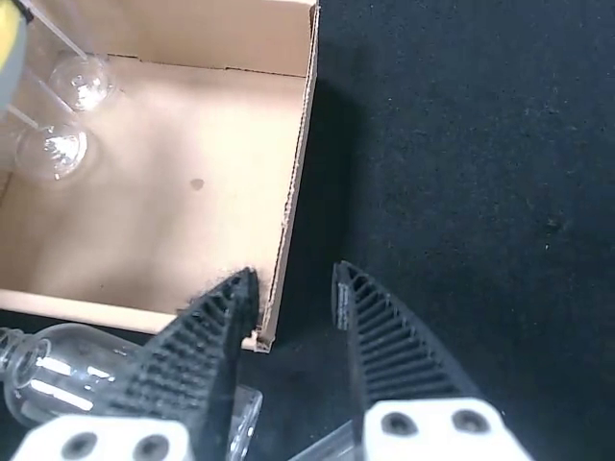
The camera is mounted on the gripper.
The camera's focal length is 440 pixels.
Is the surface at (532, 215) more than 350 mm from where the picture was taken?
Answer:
no
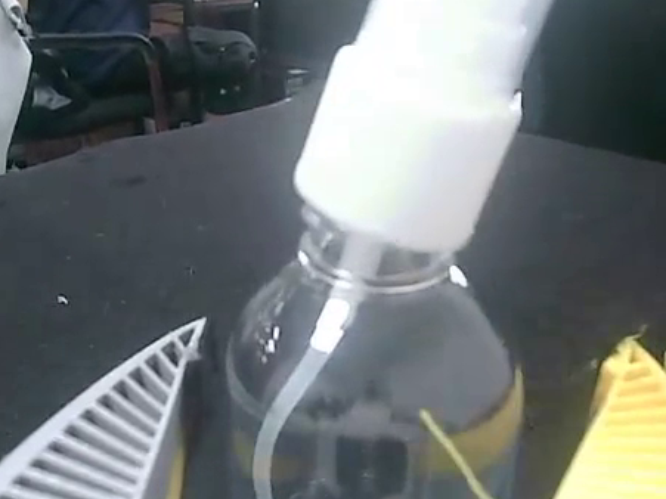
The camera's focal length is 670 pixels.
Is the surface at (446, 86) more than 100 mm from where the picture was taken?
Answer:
no
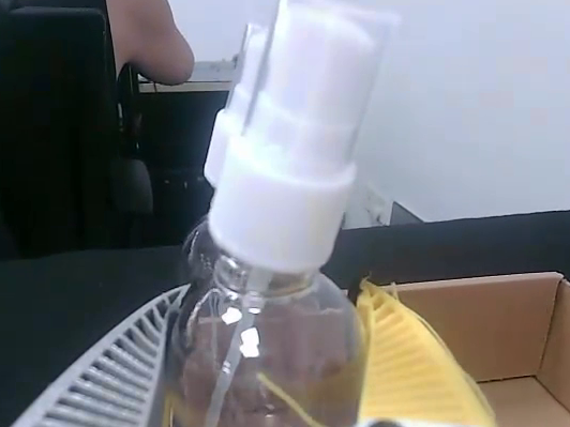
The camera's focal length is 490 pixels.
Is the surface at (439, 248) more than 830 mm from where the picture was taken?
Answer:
no
